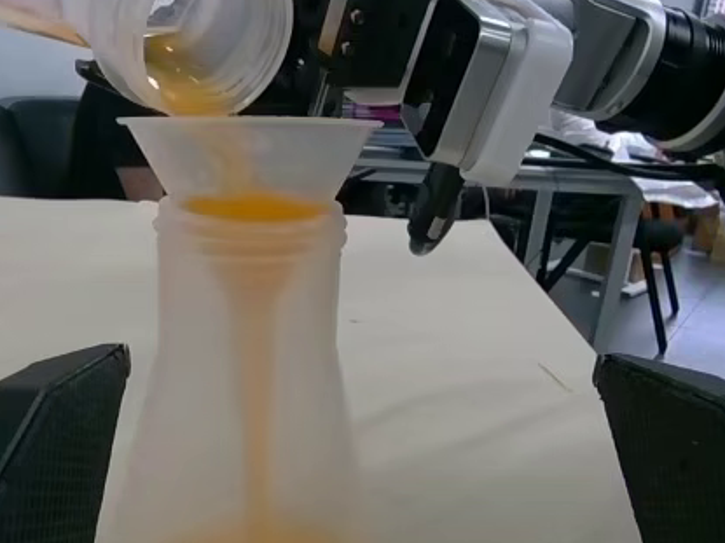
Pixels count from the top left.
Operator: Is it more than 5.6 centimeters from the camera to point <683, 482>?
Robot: Yes.
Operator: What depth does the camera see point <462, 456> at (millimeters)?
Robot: 314 millimeters.
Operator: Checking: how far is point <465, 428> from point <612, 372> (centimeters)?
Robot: ~25.1 centimeters
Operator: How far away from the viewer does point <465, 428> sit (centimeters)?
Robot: 34.1 centimeters from the camera.
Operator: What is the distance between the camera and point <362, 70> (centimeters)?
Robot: It's about 19.8 centimeters away.
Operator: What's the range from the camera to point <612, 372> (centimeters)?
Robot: 9.9 centimeters, roughly.
